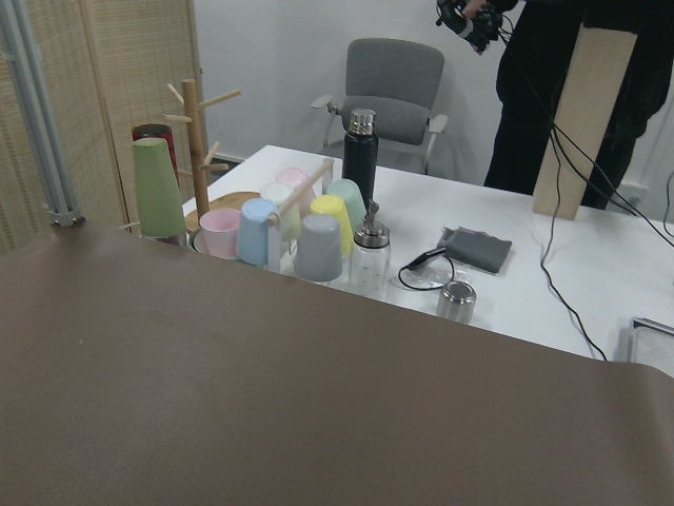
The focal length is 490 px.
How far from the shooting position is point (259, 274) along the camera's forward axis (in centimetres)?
69.3

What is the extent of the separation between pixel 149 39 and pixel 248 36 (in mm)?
973

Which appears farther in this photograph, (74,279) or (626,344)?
(626,344)

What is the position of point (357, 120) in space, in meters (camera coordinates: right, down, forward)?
(0.038, -0.261, 0.945)

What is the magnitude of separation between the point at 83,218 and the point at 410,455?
618 millimetres

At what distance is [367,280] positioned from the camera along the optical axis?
2.324ft

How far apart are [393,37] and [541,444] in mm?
2161

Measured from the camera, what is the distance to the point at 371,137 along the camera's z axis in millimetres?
954

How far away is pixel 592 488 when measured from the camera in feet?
1.467

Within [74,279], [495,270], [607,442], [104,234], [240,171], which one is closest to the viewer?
[607,442]

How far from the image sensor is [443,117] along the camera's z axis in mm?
2127

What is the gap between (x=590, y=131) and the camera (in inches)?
40.23

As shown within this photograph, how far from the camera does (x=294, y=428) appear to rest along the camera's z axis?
48.4cm

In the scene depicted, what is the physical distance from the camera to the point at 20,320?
58.4 cm

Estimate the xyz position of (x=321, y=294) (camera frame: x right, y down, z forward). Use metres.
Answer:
(-0.021, 0.053, 0.663)

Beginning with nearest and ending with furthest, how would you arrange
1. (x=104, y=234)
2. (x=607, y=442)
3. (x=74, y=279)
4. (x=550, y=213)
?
(x=607, y=442) < (x=74, y=279) < (x=104, y=234) < (x=550, y=213)

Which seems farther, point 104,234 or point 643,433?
point 104,234

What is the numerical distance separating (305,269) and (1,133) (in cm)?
91.8

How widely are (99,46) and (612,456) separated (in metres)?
1.630

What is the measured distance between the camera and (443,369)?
56.2cm

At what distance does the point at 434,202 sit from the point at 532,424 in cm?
71.2

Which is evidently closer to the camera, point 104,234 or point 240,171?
point 104,234

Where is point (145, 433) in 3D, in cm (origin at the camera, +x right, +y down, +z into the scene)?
(-18.3, 17.0, 46.8)
